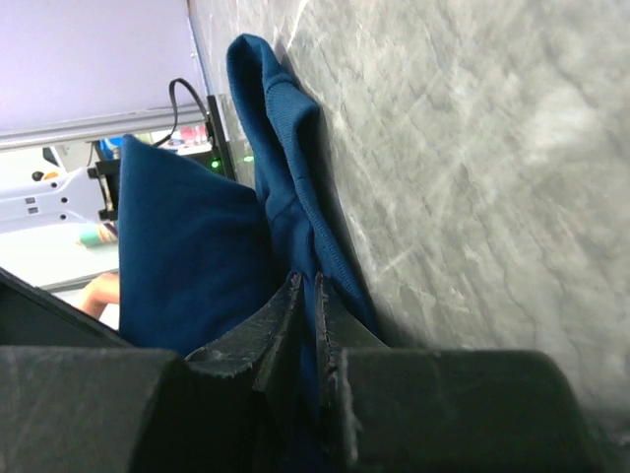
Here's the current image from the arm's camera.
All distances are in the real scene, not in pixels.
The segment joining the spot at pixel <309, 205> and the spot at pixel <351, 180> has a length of 2.3 centimetres.
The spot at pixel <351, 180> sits 11.8 centimetres from the camera.
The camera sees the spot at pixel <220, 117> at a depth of 48.4 centimetres.
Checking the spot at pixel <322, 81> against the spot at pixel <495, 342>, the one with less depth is the spot at pixel <495, 342>.
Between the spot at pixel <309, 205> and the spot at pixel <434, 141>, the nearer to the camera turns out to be the spot at pixel <434, 141>.
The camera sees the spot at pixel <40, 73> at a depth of 62.7 centimetres.
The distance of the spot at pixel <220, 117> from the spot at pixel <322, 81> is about 39.4 centimetres.
